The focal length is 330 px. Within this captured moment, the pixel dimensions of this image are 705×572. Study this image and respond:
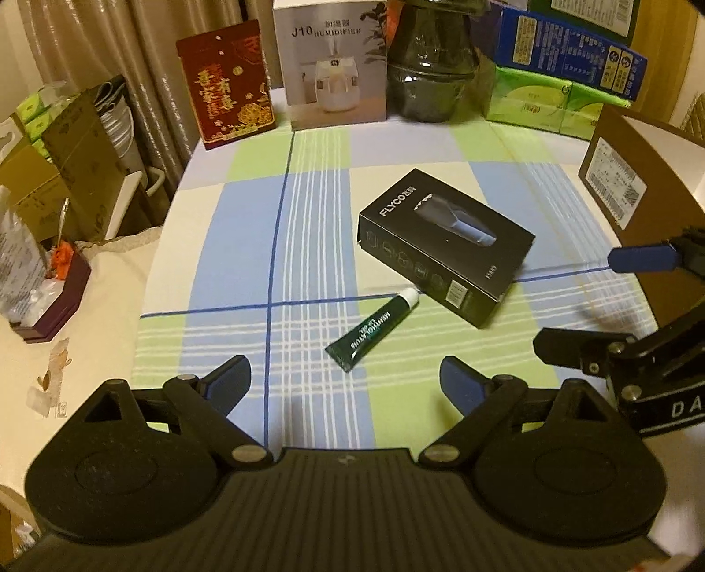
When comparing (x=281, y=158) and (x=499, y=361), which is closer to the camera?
(x=499, y=361)

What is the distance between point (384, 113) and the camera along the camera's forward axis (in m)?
0.41

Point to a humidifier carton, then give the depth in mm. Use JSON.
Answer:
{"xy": [331, 62], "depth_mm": 336}

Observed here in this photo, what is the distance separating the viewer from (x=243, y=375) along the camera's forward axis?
130 millimetres

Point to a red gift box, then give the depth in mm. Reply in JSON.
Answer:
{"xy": [227, 84], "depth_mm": 330}

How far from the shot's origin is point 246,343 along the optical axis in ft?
0.79

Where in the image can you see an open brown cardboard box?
[639,176]

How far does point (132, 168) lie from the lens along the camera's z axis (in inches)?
43.80

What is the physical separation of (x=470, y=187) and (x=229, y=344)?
28.7 cm

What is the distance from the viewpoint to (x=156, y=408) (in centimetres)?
8.2

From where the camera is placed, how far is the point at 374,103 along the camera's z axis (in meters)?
0.39

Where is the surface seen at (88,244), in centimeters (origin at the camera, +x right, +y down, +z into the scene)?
(-72.4, -10.1, 71.2)

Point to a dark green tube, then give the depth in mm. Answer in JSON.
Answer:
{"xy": [375, 330], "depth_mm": 233}

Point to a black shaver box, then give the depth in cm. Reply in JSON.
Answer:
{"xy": [445, 247], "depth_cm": 22.8}

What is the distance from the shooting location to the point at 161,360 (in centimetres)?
23.2

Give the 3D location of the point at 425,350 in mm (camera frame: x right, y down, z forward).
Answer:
(58, 51, 231)

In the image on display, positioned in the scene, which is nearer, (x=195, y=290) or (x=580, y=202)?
(x=195, y=290)

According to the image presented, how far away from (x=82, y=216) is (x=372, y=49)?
874mm

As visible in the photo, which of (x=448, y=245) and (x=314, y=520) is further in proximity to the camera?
(x=448, y=245)

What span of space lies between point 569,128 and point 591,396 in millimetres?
507

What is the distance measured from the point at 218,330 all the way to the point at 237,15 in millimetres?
1265

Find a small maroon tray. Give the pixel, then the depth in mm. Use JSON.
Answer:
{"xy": [64, 309], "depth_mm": 563}

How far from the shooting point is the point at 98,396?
0.234 feet
